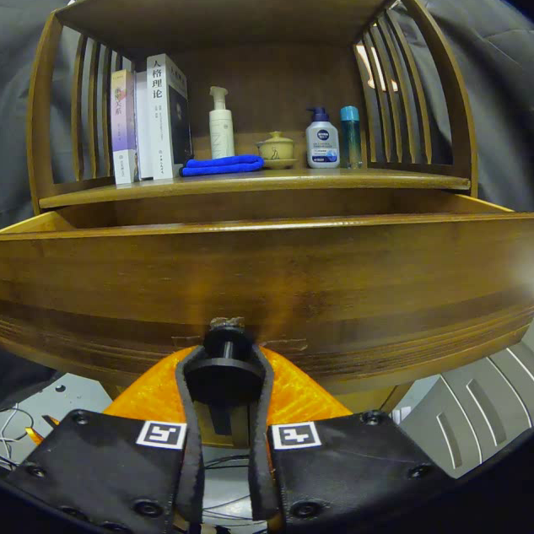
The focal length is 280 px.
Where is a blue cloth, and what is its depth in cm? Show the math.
Pixel: (230, 164)
Opposite edges: (181, 168), (262, 162)
Apparent span = sqrt((262 - 181)^2 + (168 - 162)^2) = 81 px
Physical span: about 13.5 cm
Distance from the camera = focal length * physical span / apparent span = 280 * 13.5 / 81 = 46.7 cm
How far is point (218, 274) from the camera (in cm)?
13.7
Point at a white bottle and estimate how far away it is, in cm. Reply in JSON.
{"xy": [219, 115], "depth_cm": 46.8}
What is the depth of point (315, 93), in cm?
52.3
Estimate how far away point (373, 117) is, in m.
0.48
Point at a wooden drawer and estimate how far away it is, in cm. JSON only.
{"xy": [380, 282], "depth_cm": 13.1}
